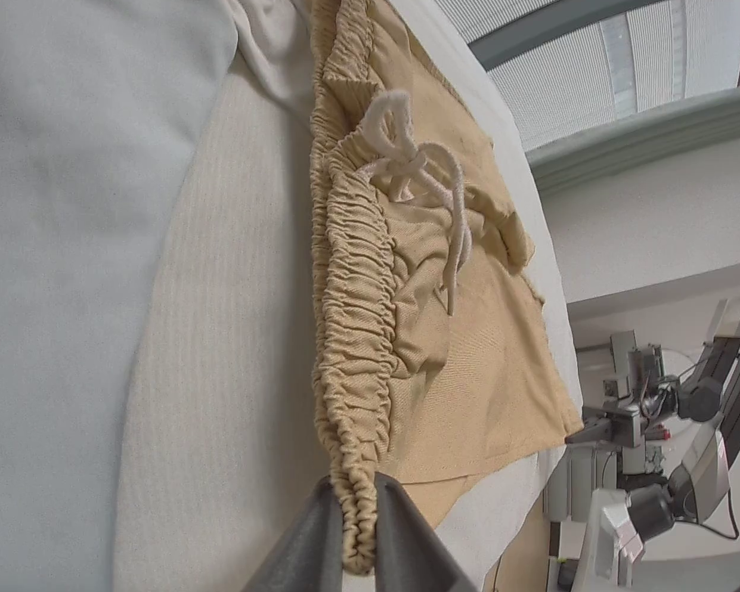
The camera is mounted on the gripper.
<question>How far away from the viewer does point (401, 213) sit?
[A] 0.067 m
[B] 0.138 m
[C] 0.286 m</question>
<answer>[B] 0.138 m</answer>
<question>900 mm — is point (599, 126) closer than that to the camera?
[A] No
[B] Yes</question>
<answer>[A] No</answer>
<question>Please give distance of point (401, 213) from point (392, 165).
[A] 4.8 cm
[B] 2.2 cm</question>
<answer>[B] 2.2 cm</answer>
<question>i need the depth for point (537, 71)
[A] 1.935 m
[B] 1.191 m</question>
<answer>[B] 1.191 m</answer>
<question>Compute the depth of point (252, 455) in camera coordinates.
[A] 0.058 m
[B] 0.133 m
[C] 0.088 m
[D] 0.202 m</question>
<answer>[C] 0.088 m</answer>
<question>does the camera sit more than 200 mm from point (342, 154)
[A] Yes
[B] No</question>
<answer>[B] No</answer>
